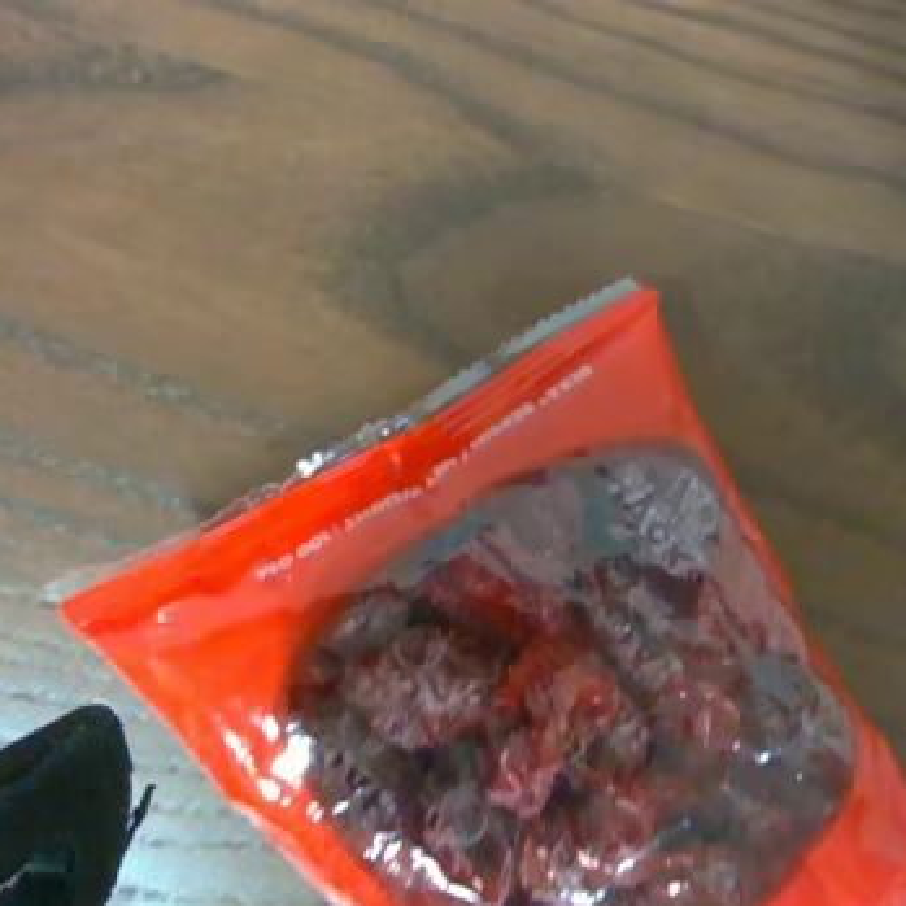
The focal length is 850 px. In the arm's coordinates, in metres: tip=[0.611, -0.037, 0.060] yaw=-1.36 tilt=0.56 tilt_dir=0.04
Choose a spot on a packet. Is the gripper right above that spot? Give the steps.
Packet: pixel (465, 650)
Where the gripper would land: (501, 720)
Offset right in the image ~ -0.005 m
Offset up in the image ~ 0.010 m
Image right, in the arm's axes = (cos(yaw), sin(yaw)) = (cos(-1.36), sin(-1.36)) = (0.209, -0.978)
Image up, in the arm's axes = (-sin(yaw), cos(yaw)) = (0.978, 0.209)
Move = offset right * image right + offset up * image up = -0.005 * (0.209, -0.978) + 0.010 * (0.978, 0.209) = (0.009, 0.007) m
Target = tip + move = (0.611, -0.037) + (0.009, 0.007) = (0.620, -0.030) m
Distance to move = sqrt(0.009**2 + 0.007**2) = 0.011 m
Lined up (within 0.02 m)? 0.011 < 0.02, so yes
